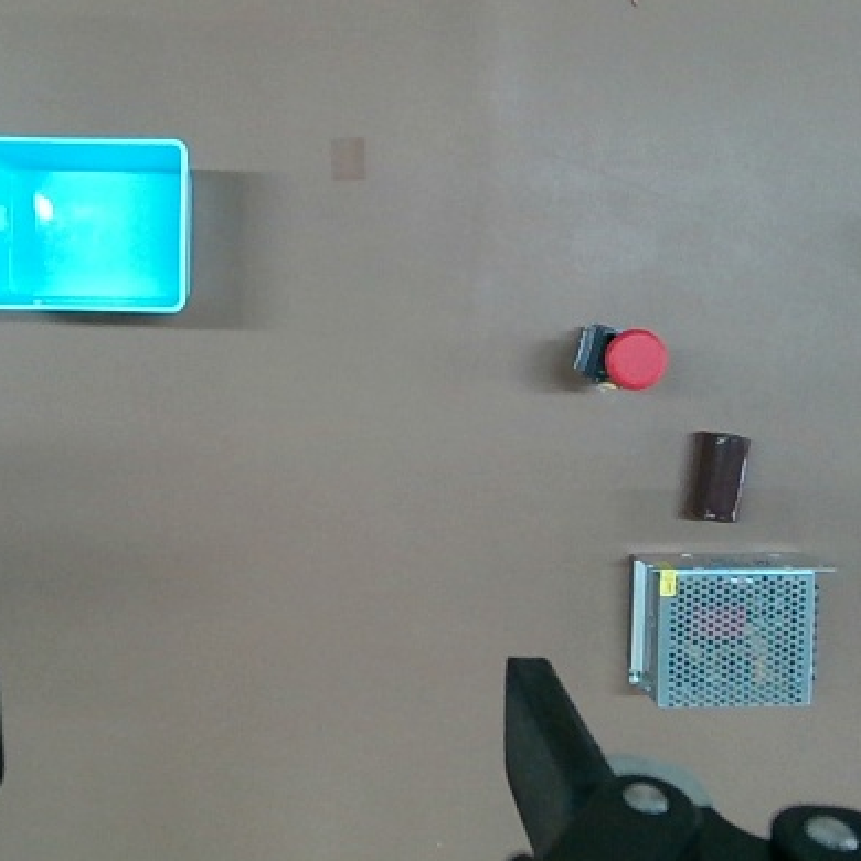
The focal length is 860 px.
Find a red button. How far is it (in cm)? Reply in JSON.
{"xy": [636, 358], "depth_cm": 53.9}
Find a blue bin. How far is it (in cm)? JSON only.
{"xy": [76, 226], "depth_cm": 61.0}
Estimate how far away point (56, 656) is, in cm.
62.6
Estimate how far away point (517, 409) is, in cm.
61.7
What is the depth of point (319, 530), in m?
0.622
